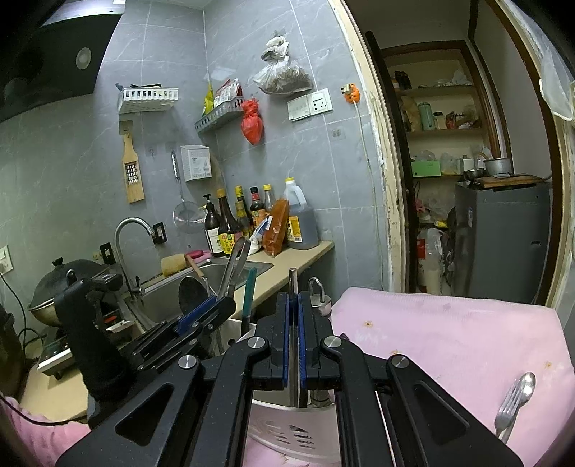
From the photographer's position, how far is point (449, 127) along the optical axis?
126.8 centimetres

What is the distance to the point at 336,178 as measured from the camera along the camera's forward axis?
713 mm

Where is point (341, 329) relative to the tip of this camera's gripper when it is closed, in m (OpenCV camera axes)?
(0.083, 0.104, 0.198)

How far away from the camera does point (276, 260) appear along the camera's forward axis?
71.1 centimetres

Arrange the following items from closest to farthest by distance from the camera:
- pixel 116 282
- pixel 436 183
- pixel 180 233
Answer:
pixel 116 282 → pixel 180 233 → pixel 436 183

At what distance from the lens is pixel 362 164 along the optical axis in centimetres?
64.6

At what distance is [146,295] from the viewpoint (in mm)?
635

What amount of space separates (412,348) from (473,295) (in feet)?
3.072

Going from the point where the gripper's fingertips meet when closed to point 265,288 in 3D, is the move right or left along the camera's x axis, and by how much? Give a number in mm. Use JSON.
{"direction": "left", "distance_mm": 59}

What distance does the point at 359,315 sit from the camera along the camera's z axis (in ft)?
1.146

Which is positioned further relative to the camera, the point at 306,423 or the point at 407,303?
the point at 407,303

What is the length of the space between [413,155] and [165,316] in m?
2.039

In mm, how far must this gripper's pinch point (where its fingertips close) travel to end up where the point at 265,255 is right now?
664

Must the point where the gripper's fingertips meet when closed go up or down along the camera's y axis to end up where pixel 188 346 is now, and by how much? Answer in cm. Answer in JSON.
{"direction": "down", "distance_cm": 3.9}

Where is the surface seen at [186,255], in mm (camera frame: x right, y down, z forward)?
(-411, 57, 817)

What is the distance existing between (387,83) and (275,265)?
1465 mm

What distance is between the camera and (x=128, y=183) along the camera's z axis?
65.7cm

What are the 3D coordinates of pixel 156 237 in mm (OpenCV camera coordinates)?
(-518, -18, 756)

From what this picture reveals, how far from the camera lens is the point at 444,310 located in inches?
11.52

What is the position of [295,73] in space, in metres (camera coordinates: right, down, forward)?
(0.023, -0.556, 0.577)

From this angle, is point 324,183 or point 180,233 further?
point 180,233

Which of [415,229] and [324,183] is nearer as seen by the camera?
[324,183]

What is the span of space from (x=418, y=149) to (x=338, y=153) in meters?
1.381

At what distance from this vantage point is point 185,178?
2.790 feet

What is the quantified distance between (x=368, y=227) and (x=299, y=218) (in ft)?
0.764

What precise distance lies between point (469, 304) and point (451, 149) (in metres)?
1.758

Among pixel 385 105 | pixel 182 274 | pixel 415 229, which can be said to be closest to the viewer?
pixel 385 105
